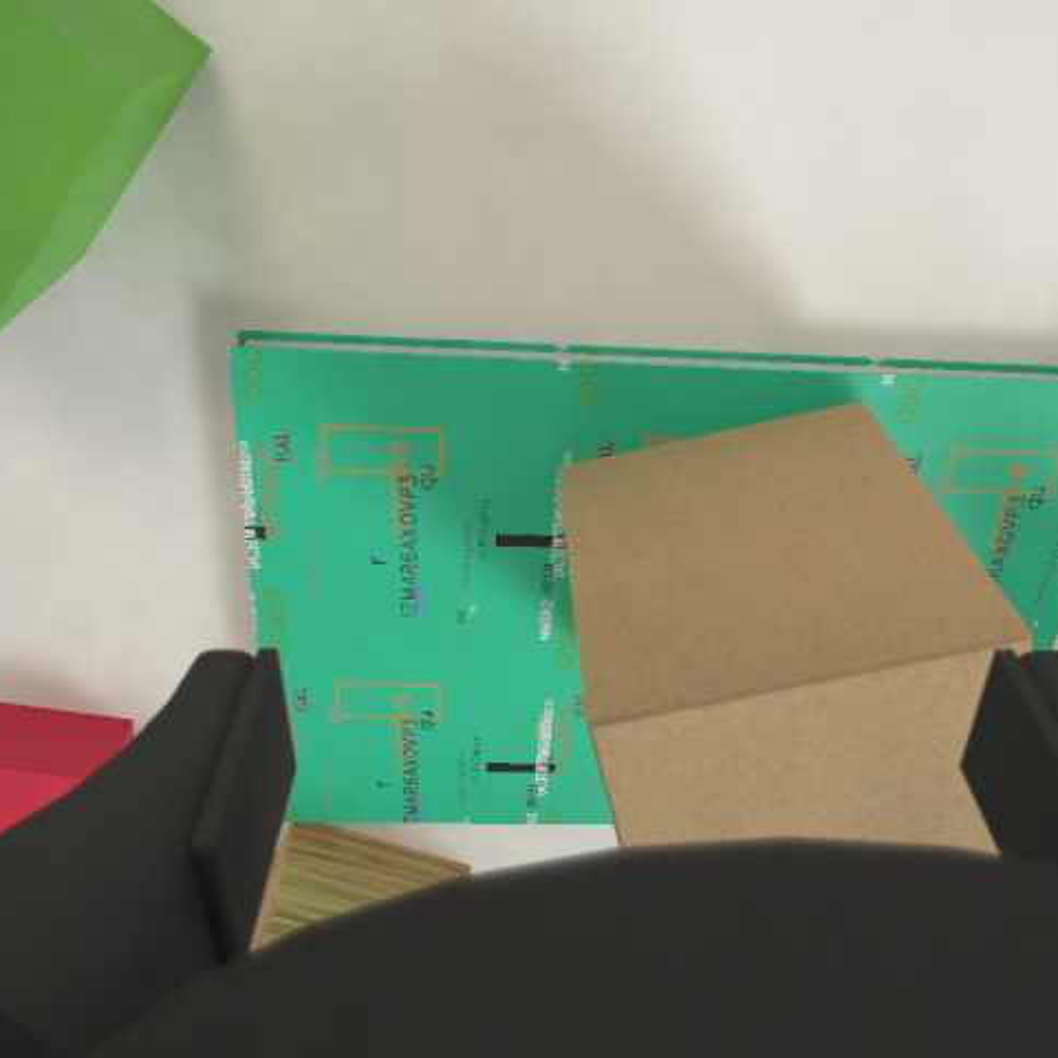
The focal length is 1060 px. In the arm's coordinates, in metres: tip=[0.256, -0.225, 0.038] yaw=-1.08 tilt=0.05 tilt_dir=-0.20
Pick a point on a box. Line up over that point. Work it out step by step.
Box: at (779, 638)
Going straight down, the gripper lands at: (566, 307)
Offset right in the image ~ 0.027 m
Offset up in the image ~ -0.024 m
Image right, in the arm's axes = (cos(yaw), sin(yaw)) = (cos(-1.08), sin(-1.08)) = (0.471, -0.882)
Image up, in the arm's axes = (-sin(yaw), cos(yaw)) = (0.882, 0.471)
Move = offset right * image right + offset up * image up = 0.027 * (0.471, -0.882) + (-0.024) * (0.882, 0.471) = (-0.008, -0.035) m
New position = tip + move = (0.256, -0.225) + (-0.008, -0.035) = (0.248, -0.260) m
Length of the move = sqrt((-0.008)**2 + (-0.035)**2) = 0.036 m
Lined up to begin with (within 0.02 m)? 0.036 >= 0.02, so no
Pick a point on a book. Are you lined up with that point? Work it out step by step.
Book: at (468, 538)
Going straight down, the gripper lands at: (566, 307)
Offset right in the image ~ -0.020 m
Offset up in the image ~ -0.047 m
Image right, in the arm's axes = (cos(yaw), sin(yaw)) = (cos(-1.08), sin(-1.08)) = (0.471, -0.882)
Image up, in the arm's axes = (-sin(yaw), cos(yaw)) = (0.882, 0.471)
Move = offset right * image right + offset up * image up = -0.020 * (0.471, -0.882) + (-0.047) * (0.882, 0.471) = (-0.051, -0.004) m
New position = tip + move = (0.256, -0.225) + (-0.051, -0.004) = (0.205, -0.229) m
Length of the move = sqrt((-0.051)**2 + (-0.004)**2) = 0.051 m
Lined up (within 0.02 m)? 0.051 >= 0.02, so no
